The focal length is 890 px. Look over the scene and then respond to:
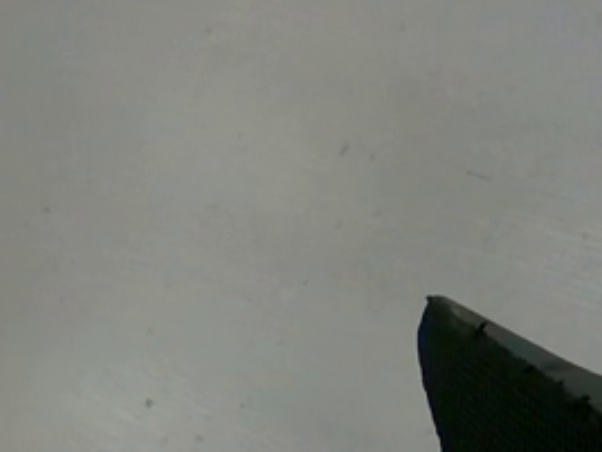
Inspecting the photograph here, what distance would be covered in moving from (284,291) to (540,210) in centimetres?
12.2

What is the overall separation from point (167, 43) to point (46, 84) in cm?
7.9

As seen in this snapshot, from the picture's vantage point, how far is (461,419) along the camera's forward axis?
137 millimetres

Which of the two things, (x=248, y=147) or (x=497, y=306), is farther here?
(x=248, y=147)

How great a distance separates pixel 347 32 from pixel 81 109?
153mm

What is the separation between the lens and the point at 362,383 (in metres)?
0.417

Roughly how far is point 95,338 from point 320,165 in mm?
149

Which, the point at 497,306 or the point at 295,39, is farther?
the point at 295,39

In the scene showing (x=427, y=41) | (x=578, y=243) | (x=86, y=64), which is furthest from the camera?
(x=86, y=64)

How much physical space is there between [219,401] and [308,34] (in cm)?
18.8

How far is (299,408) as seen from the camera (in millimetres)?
423

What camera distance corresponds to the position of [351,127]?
1.435ft

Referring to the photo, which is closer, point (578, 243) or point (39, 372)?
point (578, 243)

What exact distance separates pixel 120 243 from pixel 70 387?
0.080 m

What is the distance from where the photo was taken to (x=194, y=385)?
440 mm

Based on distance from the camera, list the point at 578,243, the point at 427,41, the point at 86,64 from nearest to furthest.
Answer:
1. the point at 578,243
2. the point at 427,41
3. the point at 86,64

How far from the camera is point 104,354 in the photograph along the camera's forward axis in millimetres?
457

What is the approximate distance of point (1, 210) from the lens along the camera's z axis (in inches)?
19.29

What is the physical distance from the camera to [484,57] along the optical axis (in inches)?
16.69

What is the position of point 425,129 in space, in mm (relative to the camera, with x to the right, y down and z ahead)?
(57, -46, 427)

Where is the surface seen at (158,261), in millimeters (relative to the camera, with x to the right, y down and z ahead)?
(-75, 19, 457)

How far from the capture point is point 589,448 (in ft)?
0.319

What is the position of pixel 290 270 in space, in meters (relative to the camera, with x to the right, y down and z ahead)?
(-0.006, 0.022, 0.435)
